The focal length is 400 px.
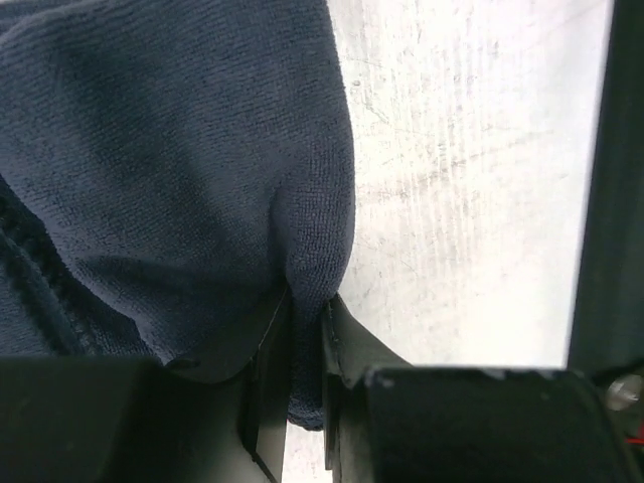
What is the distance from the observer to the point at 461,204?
0.178 metres

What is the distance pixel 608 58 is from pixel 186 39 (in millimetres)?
184

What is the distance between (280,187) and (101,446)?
100 millimetres

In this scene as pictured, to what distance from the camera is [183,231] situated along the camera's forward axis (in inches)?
4.80

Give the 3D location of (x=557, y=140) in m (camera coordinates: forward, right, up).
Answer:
(0.184, 0.112, 0.050)

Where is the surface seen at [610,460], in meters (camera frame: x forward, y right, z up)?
(0.029, 0.021, -0.016)

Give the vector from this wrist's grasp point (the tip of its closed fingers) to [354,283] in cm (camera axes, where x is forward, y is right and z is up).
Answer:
(2.3, 2.0, 0.1)

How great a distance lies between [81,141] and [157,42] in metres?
0.034

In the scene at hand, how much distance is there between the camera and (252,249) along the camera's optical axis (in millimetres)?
131

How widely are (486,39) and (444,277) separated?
10.3 centimetres

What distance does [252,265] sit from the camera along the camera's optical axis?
5.24 inches

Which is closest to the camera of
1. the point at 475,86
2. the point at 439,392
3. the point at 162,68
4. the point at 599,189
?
the point at 439,392

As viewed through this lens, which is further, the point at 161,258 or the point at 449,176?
the point at 449,176

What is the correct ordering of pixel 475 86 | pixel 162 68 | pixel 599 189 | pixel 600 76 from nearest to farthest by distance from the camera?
pixel 162 68 → pixel 475 86 → pixel 600 76 → pixel 599 189

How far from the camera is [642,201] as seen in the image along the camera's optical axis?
22.2 cm

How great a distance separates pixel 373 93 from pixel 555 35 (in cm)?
8.7

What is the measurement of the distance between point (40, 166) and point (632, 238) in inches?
11.40

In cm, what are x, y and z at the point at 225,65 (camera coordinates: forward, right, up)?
(11.0, -2.6, 5.0)

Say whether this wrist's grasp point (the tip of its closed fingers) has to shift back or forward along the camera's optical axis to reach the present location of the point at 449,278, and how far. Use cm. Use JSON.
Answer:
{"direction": "forward", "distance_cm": 4.2}

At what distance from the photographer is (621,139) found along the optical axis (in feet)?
0.651

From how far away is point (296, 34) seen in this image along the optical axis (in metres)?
0.111

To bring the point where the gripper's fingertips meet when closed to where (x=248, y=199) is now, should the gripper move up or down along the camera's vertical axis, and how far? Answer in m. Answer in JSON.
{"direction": "up", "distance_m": 0.032}

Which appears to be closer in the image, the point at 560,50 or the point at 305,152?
the point at 305,152

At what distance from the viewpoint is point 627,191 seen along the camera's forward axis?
0.704 feet

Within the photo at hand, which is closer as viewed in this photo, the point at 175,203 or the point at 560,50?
the point at 175,203

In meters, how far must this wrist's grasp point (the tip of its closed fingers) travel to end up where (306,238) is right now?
0.033

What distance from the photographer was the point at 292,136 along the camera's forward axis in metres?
0.117
